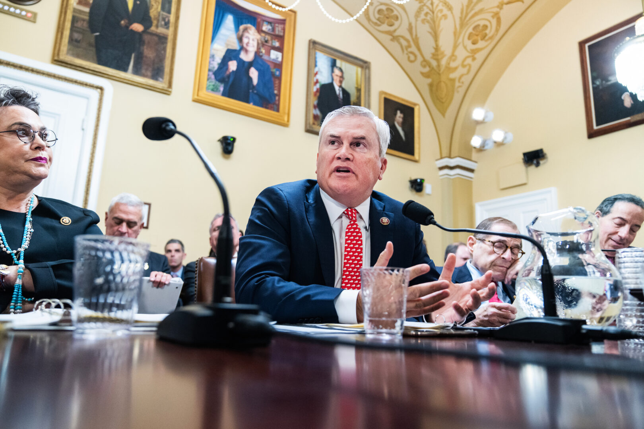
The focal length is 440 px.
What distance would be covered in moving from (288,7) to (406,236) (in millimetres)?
4796

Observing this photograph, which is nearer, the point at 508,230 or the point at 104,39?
the point at 508,230

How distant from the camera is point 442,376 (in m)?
0.37

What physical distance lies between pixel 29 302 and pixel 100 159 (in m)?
3.07

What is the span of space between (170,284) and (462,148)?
5.56m

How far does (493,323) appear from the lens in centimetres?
128

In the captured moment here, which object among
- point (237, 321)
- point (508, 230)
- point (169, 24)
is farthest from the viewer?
point (169, 24)

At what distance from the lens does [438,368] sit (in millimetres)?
411

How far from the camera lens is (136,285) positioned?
2.28ft

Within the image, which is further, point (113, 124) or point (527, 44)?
point (527, 44)

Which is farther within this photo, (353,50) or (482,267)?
(353,50)

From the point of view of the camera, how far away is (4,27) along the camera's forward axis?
401 cm

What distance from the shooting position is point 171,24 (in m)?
4.84

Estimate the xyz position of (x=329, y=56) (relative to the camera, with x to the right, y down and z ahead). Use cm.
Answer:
(10, -212, 591)

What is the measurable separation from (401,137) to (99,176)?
403 centimetres

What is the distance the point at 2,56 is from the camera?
12.8 feet

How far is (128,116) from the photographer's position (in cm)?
451

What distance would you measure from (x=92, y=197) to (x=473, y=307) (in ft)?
13.0

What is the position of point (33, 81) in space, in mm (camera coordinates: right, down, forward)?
(-2648, -1223, 4062)

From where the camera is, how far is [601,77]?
212 inches

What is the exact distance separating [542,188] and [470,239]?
365 cm

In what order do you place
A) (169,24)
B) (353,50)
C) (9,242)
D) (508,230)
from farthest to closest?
(353,50) > (169,24) > (508,230) > (9,242)

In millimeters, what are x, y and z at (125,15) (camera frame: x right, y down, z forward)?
(-2042, -2071, 4590)
